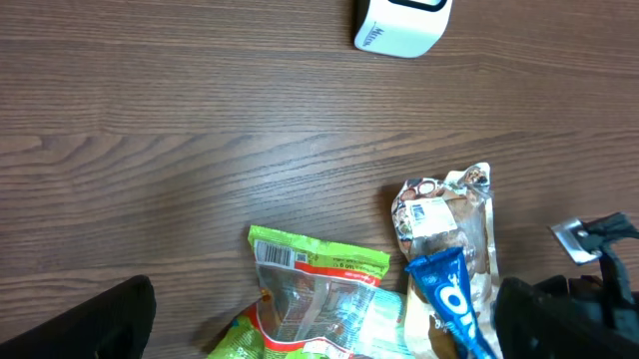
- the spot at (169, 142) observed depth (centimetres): 31.8
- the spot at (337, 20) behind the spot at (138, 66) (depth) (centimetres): 5.6
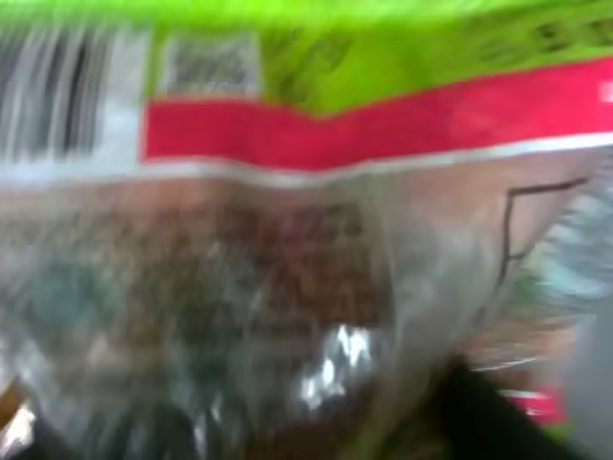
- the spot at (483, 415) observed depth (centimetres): 6.6
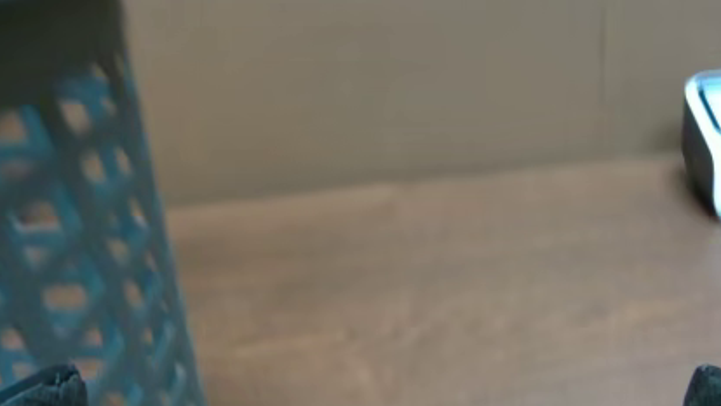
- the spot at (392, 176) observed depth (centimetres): 64.7
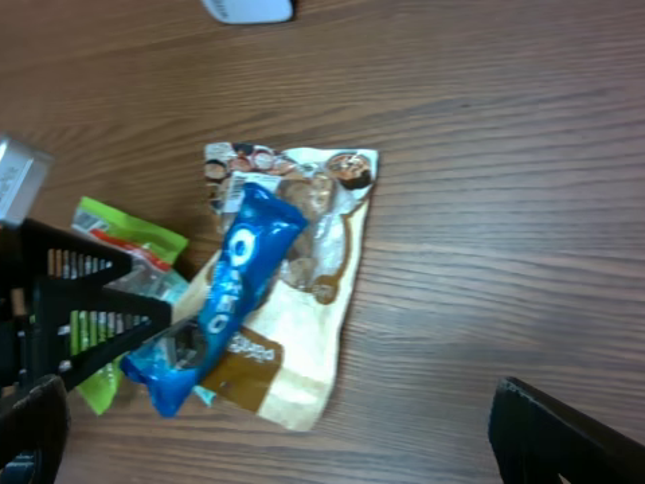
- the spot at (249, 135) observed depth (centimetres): 41.8
